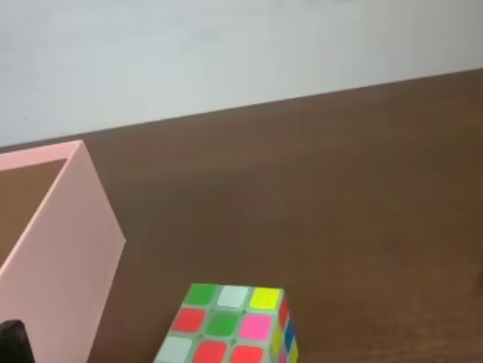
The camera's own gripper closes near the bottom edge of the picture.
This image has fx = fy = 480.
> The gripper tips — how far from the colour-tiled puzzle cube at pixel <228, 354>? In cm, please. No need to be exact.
I estimate 15cm.
